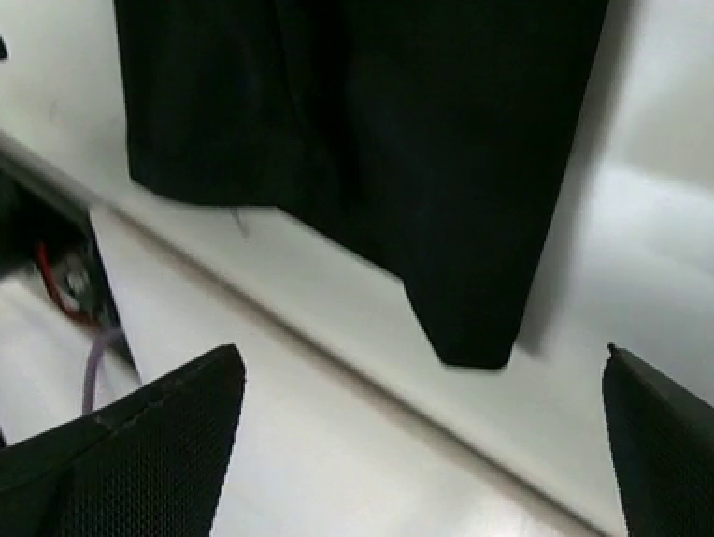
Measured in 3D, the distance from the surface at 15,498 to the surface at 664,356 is 144 millimeters.
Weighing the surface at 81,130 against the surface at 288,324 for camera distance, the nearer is the surface at 288,324.
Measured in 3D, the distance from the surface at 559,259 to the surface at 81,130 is 271 millimeters.
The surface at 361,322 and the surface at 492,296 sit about 81 millimeters from each other.
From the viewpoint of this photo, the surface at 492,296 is 191 millimeters away.
